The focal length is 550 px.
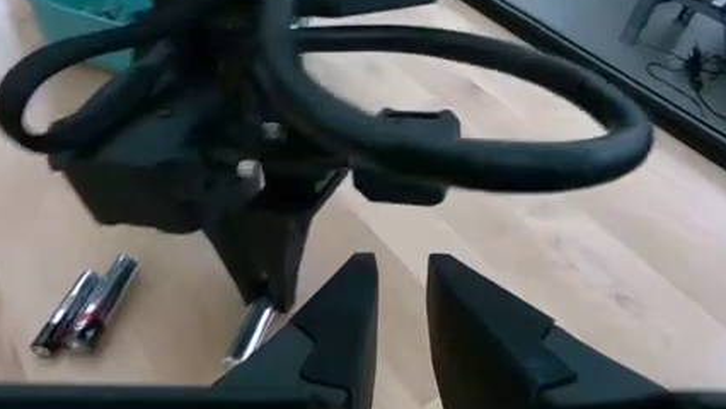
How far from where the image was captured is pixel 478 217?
0.358 meters

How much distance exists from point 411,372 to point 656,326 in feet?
0.502

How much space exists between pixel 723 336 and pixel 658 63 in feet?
8.682

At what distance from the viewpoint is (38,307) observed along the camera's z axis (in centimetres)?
26.0

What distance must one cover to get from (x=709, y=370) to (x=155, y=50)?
321 millimetres

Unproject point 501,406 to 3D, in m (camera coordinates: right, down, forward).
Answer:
(0.017, 0.024, 0.068)

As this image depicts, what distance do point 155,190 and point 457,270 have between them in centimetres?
11.7

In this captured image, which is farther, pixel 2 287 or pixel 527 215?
pixel 527 215

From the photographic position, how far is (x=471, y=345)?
3.08 inches

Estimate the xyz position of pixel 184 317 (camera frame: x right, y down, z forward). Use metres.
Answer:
(-0.087, 0.055, 0.270)

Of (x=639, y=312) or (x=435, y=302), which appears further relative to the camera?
(x=639, y=312)

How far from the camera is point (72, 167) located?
18.0cm

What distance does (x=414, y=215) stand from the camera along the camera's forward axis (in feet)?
1.147

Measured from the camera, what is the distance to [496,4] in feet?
1.868

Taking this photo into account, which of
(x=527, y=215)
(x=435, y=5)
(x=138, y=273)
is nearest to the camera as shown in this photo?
(x=138, y=273)

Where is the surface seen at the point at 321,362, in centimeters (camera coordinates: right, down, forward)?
(-0.5, 1.8, 6.4)

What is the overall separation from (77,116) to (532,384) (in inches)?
6.85

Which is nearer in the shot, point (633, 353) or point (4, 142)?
point (633, 353)

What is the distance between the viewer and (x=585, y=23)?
277.4 cm

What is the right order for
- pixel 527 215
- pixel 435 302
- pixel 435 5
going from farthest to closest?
1. pixel 435 5
2. pixel 527 215
3. pixel 435 302

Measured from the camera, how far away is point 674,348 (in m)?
0.312

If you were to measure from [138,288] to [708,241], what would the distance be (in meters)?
0.367

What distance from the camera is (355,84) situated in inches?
17.45
